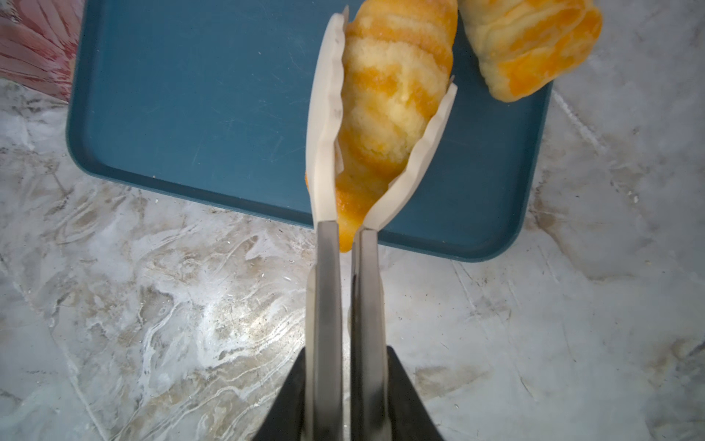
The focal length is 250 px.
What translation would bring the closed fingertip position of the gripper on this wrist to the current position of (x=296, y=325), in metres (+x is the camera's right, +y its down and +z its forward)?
(-0.042, 0.034, 0.114)

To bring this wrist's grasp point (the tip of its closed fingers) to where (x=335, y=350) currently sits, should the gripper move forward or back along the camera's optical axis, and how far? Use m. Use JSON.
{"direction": "back", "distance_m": 0.029}

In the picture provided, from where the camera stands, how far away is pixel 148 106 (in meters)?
0.217

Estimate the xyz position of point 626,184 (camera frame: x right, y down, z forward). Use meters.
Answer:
(0.207, -0.024, 0.182)

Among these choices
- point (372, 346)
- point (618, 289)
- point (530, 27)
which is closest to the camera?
point (372, 346)

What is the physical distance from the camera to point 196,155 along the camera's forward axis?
0.212m

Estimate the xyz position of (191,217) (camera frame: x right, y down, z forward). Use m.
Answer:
(-0.138, -0.001, 0.218)

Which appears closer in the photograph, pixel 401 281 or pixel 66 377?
pixel 401 281

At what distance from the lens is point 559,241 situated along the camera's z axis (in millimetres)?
187

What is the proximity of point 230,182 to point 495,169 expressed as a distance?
21.3 cm

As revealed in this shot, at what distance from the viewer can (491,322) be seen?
0.631ft

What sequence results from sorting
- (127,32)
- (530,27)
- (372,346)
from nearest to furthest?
(372,346), (530,27), (127,32)

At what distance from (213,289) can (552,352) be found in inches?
10.89

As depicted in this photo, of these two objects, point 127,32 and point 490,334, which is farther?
point 127,32

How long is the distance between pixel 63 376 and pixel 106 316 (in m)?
0.071

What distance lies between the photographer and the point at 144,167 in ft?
0.719

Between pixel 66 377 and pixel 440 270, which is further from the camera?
pixel 66 377

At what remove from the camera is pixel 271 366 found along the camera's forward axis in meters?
0.210

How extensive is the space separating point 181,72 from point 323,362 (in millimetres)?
252

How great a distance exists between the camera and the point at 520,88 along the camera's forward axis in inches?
6.13

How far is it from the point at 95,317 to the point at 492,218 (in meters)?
0.357

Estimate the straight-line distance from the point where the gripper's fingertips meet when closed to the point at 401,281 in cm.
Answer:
11.4

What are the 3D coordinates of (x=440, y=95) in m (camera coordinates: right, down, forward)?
(0.043, -0.053, 0.113)

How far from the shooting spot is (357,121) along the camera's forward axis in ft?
0.372

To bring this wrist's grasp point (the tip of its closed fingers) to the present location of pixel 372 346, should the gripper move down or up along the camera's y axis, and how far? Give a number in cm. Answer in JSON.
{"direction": "up", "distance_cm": 1.8}

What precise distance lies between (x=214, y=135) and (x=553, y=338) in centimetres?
31.0

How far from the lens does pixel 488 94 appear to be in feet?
0.613
